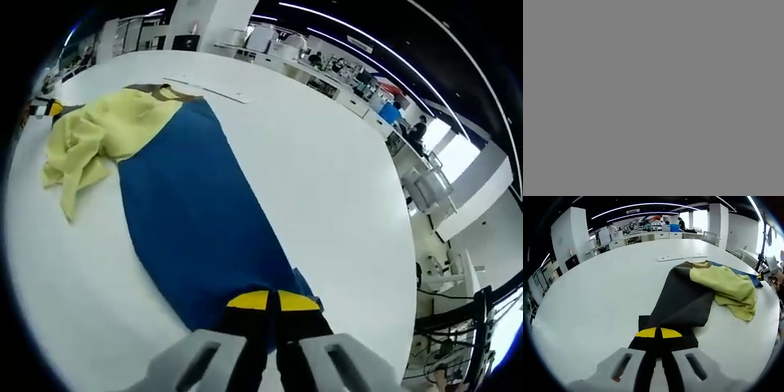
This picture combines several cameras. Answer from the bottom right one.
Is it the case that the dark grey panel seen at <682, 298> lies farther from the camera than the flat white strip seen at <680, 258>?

no

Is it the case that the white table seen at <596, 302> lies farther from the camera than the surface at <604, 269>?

no

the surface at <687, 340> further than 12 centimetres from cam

no

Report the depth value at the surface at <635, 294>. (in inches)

9 inches

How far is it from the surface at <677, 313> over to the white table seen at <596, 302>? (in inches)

9 inches

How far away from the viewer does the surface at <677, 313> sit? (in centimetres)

13 centimetres

